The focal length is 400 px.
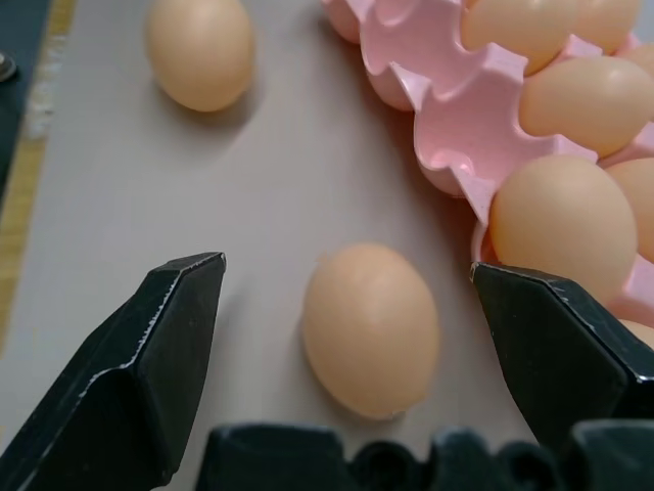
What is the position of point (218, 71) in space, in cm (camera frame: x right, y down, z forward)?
(-3.5, -5.9, 13.7)

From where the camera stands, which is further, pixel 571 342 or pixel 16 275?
pixel 16 275

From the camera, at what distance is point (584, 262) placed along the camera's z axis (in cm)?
11.5

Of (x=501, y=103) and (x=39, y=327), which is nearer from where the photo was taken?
(x=39, y=327)

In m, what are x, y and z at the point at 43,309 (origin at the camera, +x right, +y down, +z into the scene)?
(-0.083, 0.020, 0.119)

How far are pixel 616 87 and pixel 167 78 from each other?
0.531 feet

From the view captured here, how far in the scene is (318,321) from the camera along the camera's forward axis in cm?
10.9

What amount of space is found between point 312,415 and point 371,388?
0.026 metres

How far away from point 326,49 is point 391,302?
137mm

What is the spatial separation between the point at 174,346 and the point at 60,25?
0.163 meters

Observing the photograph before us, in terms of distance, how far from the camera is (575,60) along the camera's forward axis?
154 mm

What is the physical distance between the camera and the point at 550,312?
0.071 meters

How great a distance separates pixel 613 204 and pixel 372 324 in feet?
0.268

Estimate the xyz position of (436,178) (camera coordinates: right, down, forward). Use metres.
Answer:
(0.041, -0.023, 0.142)

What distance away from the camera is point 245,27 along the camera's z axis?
5.69 inches

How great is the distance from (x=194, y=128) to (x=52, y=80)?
0.056 metres

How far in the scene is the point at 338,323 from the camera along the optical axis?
0.105 metres

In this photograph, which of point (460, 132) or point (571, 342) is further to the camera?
point (460, 132)

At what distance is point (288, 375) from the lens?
0.122m

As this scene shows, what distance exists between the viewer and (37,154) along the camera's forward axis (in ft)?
0.453

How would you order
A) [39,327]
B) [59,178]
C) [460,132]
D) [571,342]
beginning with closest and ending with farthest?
[571,342]
[39,327]
[59,178]
[460,132]

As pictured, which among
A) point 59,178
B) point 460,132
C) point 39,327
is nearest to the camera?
point 39,327

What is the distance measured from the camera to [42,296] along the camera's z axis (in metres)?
0.120
